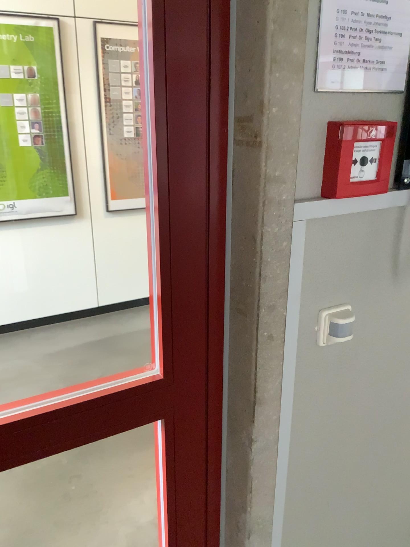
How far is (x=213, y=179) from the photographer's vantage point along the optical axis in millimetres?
797

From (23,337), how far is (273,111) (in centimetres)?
296

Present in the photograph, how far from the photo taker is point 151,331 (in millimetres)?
835

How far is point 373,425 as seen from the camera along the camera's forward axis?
1193mm

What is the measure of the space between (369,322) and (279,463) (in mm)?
383

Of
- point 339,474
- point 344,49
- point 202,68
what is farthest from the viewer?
point 339,474

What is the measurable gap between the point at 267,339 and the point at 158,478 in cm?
39

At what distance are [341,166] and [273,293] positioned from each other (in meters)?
0.27

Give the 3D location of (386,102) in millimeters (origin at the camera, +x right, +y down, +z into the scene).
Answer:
(349, -316, 874)

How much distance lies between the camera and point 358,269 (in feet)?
3.23

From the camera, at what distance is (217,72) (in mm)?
747

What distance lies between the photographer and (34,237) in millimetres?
3205

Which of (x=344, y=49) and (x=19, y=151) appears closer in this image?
(x=344, y=49)

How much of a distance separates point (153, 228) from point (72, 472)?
1.76 metres

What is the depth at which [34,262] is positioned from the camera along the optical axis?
322 cm

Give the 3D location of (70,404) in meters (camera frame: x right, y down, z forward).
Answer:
(-0.24, 0.24, 0.81)

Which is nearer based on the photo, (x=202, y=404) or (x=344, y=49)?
(x=344, y=49)

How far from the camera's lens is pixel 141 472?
2178 mm

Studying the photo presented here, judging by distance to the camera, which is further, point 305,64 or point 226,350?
point 226,350

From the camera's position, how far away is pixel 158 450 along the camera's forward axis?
96 centimetres

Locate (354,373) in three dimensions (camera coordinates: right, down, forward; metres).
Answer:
(0.36, 0.25, 1.09)

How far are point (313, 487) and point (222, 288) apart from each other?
630mm

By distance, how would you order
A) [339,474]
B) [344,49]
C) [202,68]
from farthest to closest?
1. [339,474]
2. [344,49]
3. [202,68]
